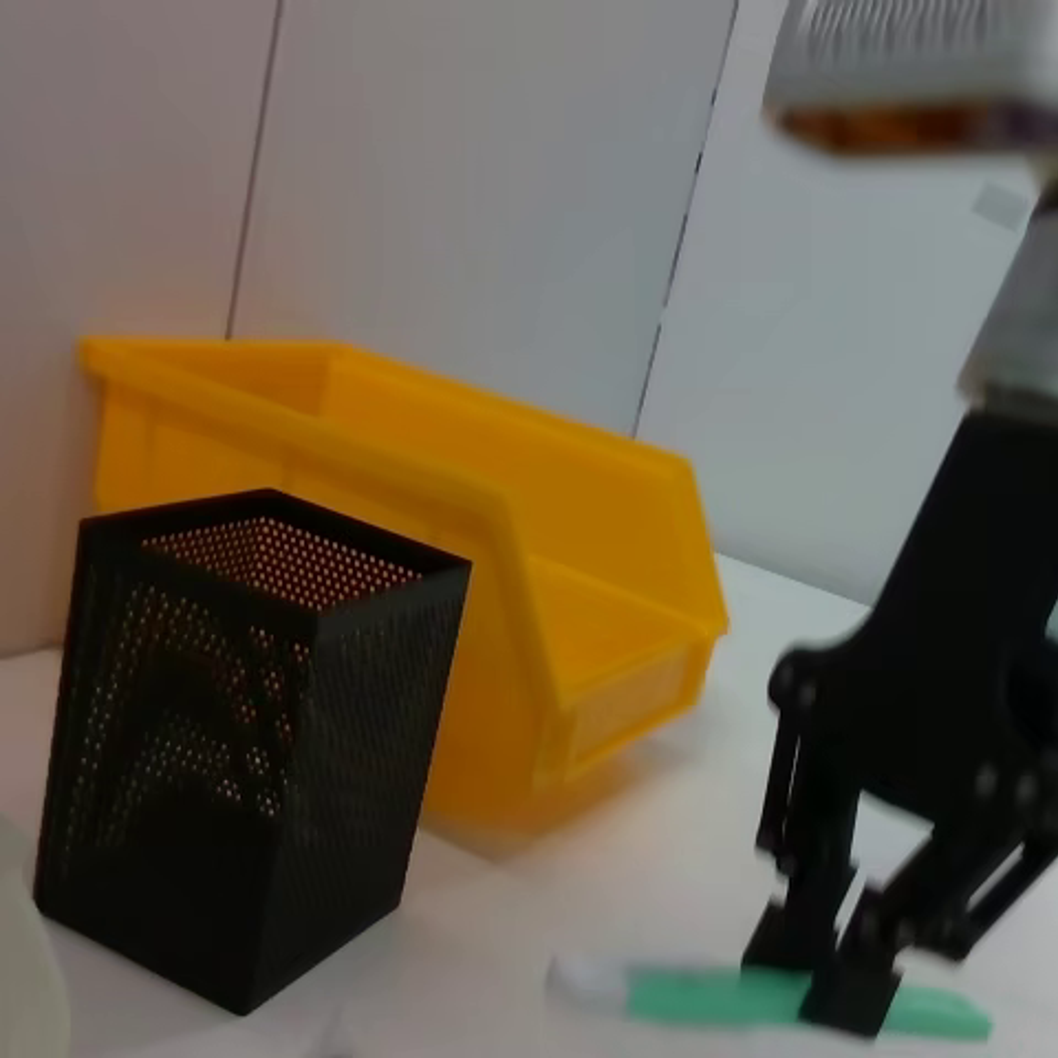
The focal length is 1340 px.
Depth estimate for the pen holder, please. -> 327 mm
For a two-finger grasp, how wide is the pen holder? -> 100 mm
